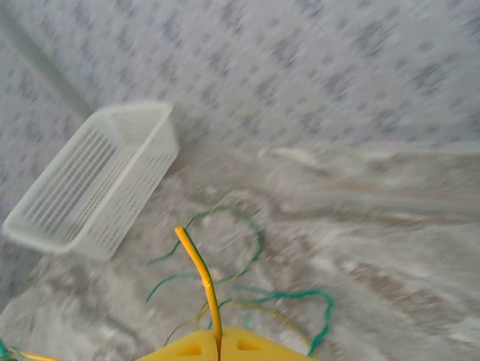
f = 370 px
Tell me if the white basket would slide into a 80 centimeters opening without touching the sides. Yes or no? Yes
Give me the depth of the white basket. Approx. 81.7 centimeters
